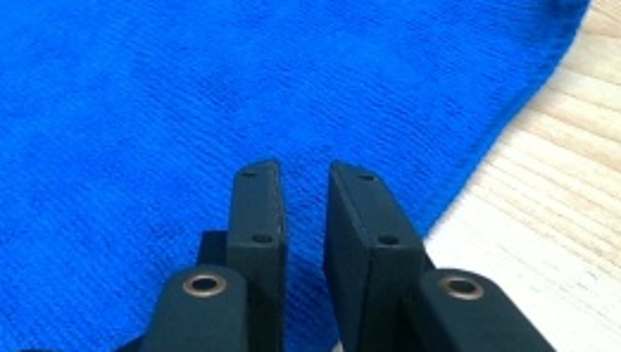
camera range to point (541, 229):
0.133 metres
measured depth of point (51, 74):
0.156 metres
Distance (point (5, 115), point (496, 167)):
0.140 metres
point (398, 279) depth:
0.076 metres
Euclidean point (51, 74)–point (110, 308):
0.088 metres
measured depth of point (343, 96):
0.147 metres
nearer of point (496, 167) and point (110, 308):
point (110, 308)
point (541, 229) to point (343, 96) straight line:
0.061 metres
